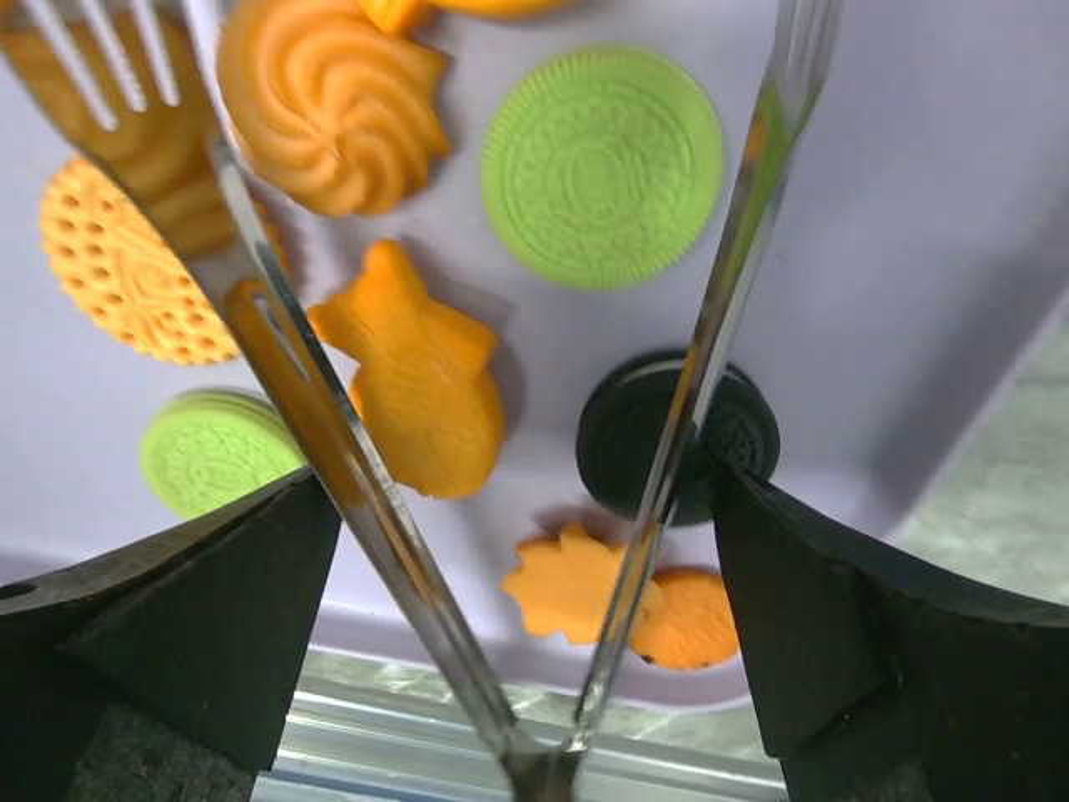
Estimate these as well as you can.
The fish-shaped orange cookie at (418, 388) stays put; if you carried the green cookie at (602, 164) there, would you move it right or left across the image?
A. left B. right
A
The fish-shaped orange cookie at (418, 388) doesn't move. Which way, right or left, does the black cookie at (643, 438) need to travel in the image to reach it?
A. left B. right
A
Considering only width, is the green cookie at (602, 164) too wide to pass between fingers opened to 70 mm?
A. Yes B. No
B
